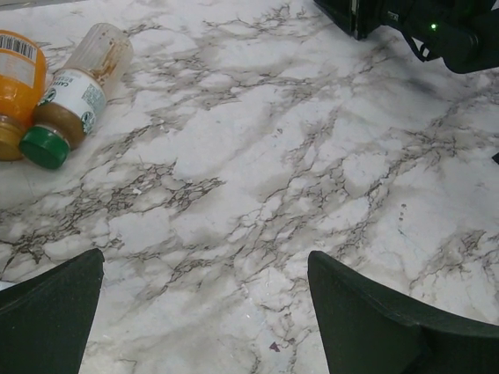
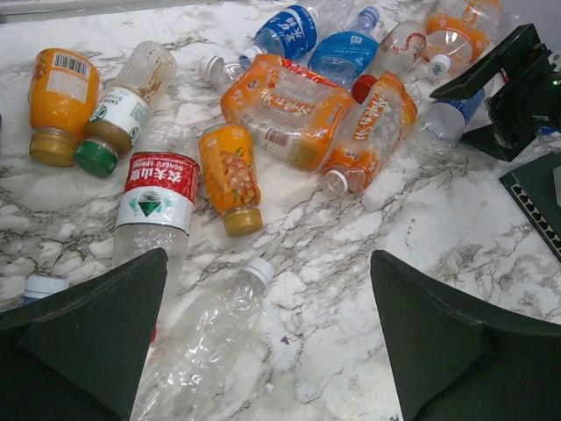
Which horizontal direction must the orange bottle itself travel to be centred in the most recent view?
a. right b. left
a
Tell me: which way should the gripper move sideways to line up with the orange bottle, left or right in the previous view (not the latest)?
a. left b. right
a
